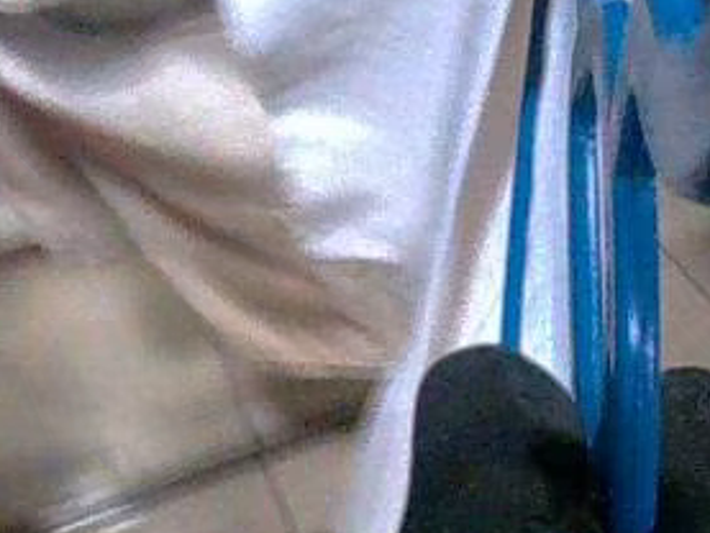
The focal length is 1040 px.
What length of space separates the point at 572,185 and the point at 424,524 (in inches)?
1.95

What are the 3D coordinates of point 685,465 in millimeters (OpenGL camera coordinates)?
(23, -14, -70)

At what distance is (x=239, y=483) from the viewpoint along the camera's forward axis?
103.9cm

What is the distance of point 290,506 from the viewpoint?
1.014 m

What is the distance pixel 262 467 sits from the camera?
104.8cm

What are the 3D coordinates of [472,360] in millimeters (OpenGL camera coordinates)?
(10, -8, -83)

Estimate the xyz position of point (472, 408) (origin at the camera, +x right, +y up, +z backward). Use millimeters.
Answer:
(9, -10, -75)

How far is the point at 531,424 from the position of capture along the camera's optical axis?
0.072 m

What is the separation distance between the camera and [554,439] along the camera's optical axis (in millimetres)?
71

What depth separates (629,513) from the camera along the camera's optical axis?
0.222 ft

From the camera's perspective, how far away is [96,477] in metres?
1.059

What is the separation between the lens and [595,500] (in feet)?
0.227

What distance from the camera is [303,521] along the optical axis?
99.9 centimetres
